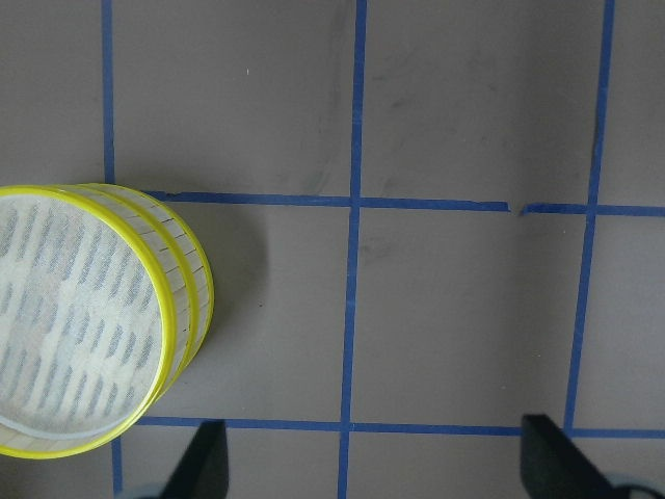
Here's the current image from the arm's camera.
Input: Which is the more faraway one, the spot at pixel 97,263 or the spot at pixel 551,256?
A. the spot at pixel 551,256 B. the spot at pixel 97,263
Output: A
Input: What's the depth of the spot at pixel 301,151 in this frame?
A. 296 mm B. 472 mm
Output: B
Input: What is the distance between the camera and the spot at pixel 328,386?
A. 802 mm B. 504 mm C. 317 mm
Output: B
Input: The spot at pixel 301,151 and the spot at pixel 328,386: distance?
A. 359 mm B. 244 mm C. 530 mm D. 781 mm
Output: B
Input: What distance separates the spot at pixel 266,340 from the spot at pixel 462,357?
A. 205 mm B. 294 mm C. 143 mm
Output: A
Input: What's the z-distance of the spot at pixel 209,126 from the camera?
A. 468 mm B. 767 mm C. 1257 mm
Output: A
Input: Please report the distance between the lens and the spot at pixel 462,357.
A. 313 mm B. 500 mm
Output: B
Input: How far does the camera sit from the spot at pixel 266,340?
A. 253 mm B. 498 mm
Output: B
